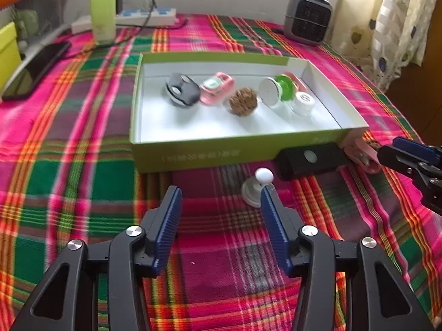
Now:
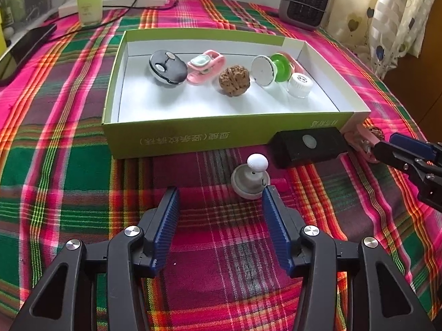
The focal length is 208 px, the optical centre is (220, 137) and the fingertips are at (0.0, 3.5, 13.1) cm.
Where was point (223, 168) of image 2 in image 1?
[234, 181]
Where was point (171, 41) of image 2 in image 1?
[184, 64]
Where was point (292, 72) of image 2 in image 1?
[295, 92]
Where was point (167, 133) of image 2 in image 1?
[186, 151]
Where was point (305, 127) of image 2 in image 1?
[307, 143]
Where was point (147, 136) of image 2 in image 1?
[169, 154]
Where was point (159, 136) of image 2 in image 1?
[179, 153]
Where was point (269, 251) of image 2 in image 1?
[273, 252]
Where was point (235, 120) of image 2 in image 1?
[244, 139]
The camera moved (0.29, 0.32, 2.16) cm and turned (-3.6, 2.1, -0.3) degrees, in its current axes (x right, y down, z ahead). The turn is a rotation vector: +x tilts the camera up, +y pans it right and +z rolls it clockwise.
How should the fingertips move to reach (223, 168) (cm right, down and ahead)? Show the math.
Same point in image 1: (234, 181)
Lens distortion: small
With the camera's turn undone = (234, 181) rotated by (3.6, -2.1, 0.3) degrees = (226, 167)
Parallax in x = 226 - 223 = 3 px, too small to triangulate
Depth by eye ≈ 14.7 cm
Right of the camera = (x - centre x) · depth / focal length = (223 - 220) · 14.7 / 208 = 0.2 cm
Down from the camera = (y - centre y) · depth / focal length = (168 - 137) · 14.7 / 208 = 2.2 cm
Offset = (right, down, depth) - fingertips = (0.2, 2.2, 14.7) - (0.0, 3.5, 13.1) = (0.2, -1.3, 1.6) cm
Would the fingertips close on that exact spot? no
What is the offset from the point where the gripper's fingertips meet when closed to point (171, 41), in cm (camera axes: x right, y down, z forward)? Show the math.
Same point in image 1: (184, 64)
Lens distortion: too large to triangulate
Depth by eye ≈ 21.6 cm
Right of the camera ≈ -5.6 cm
Down from the camera ≈ -11.0 cm
Offset = (right, down, depth) - fingertips = (-5.6, -11.0, 21.6) - (0.0, 3.5, 13.1) = (-5.6, -14.5, 8.5) cm
Would the fingertips close on that exact spot? no
